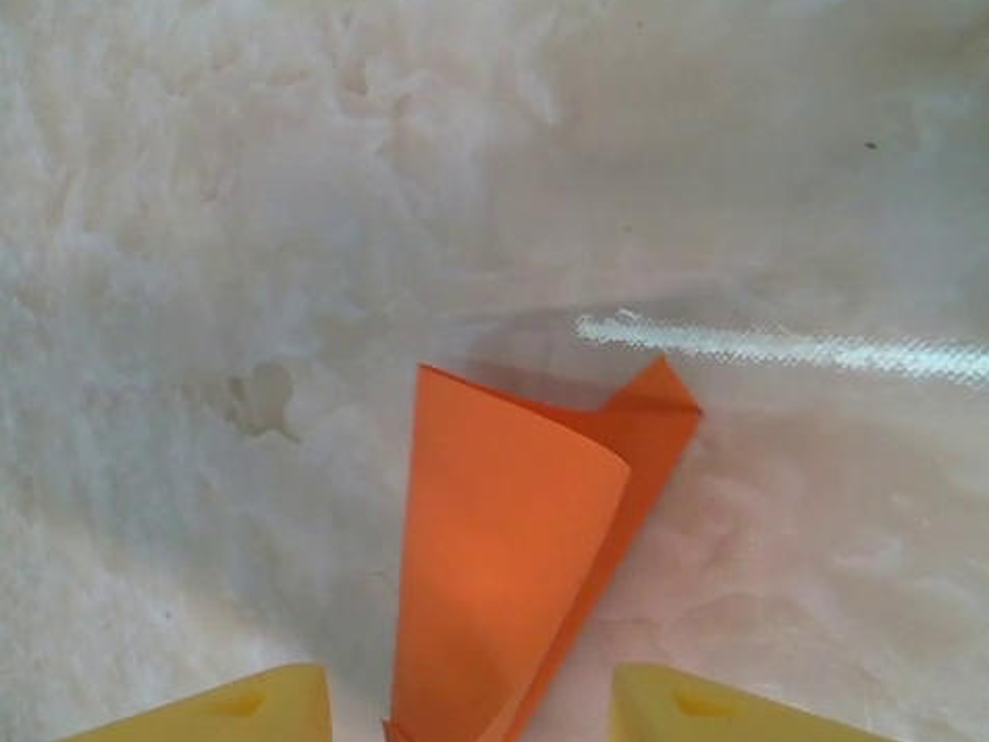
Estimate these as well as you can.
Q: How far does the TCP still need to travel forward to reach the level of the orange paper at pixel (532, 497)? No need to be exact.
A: 10 centimeters
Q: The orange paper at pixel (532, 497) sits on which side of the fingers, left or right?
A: Right
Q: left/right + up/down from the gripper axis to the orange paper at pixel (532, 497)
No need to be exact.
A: 2 centimeters to the right, then 3 centimeters down
